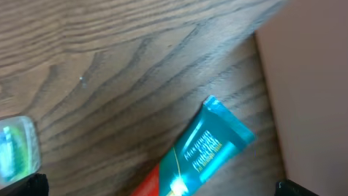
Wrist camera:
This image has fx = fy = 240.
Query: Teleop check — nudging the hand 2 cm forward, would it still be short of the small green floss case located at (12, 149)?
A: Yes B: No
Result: A
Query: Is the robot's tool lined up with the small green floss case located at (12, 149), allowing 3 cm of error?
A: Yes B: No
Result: B
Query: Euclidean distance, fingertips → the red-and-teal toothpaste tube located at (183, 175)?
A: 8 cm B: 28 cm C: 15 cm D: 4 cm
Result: D
